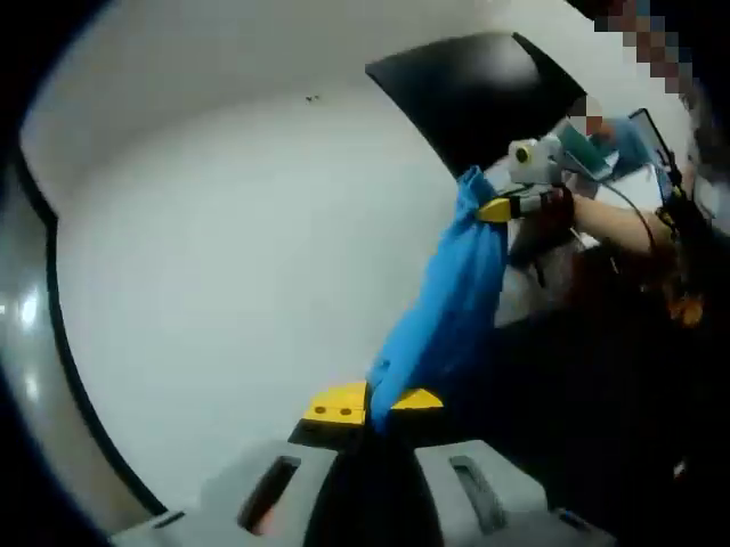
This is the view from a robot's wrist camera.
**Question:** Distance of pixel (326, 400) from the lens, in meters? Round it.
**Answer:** 0.09 meters

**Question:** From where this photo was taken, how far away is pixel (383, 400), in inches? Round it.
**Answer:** 3 inches

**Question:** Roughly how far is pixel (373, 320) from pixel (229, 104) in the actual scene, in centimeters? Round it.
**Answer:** 143 centimeters

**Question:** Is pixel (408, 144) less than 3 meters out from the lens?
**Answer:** yes

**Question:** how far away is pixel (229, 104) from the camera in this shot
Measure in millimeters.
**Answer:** 967 millimeters

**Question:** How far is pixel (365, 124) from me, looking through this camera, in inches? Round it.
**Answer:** 50 inches

